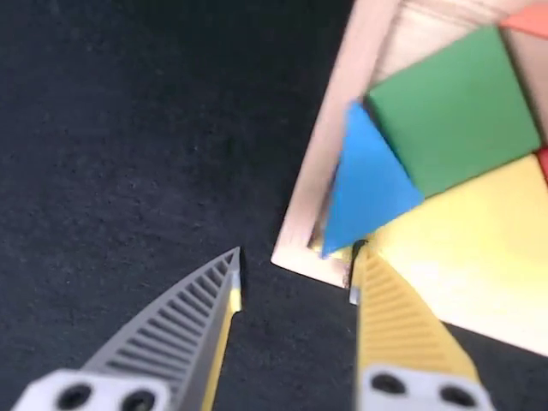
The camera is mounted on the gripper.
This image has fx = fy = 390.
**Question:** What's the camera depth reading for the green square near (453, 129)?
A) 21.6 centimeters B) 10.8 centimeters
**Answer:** B

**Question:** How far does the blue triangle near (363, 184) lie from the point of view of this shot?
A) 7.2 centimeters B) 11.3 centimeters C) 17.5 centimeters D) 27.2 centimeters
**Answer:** B

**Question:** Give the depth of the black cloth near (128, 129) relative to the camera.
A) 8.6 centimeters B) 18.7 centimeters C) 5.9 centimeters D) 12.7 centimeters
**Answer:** D

